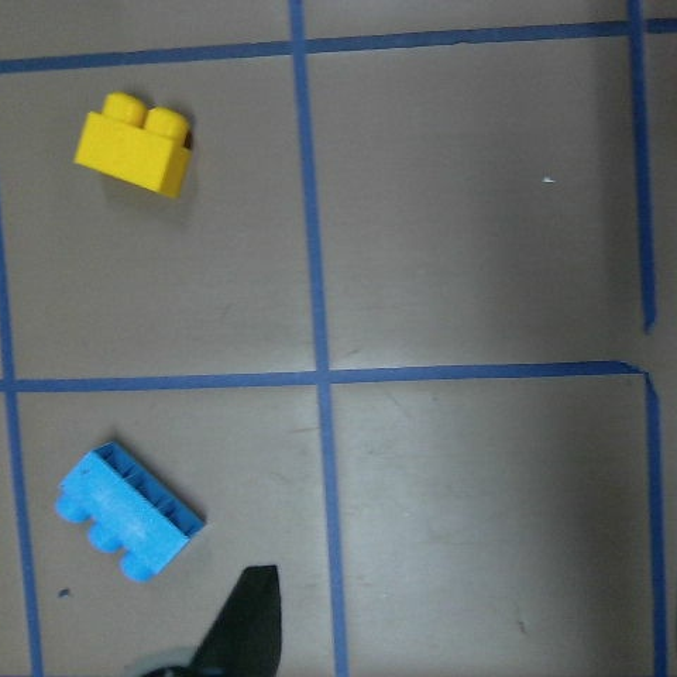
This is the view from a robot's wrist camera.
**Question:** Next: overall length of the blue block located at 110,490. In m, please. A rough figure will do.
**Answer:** around 0.09 m

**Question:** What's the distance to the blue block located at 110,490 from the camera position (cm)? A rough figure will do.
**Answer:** Looks like 47 cm.

